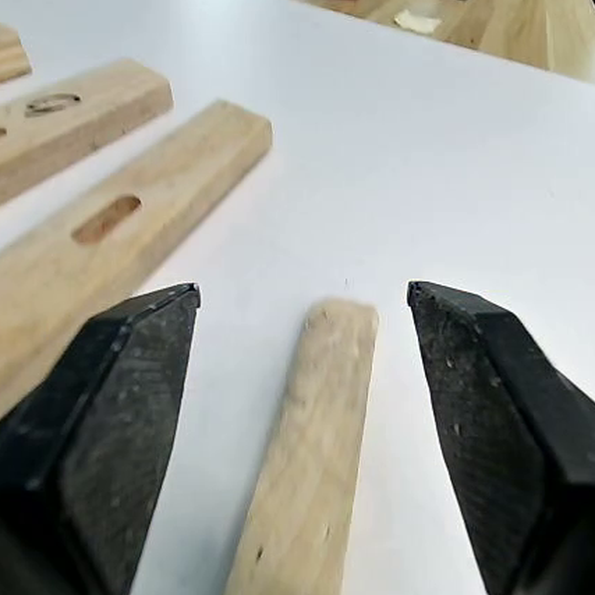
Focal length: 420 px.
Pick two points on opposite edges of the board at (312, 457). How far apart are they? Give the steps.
Actual size ≈ 2.5 cm
Opposite edges: (270, 447), (357, 469)
Apparent size = √((357 - 270)² + (469 - 447)²) = 90 px
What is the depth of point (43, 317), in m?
0.128
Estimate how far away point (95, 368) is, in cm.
6.1
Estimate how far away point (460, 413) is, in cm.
7.3
